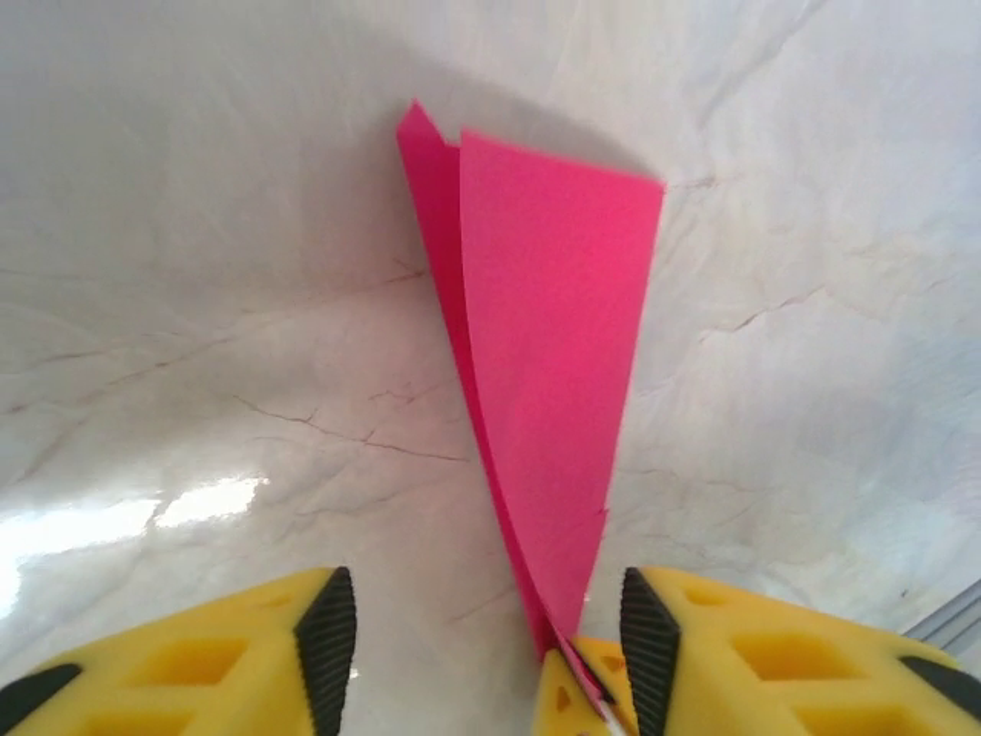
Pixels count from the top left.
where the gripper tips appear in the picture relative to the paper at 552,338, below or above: below
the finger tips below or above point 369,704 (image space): above
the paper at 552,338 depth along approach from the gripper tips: 3 in
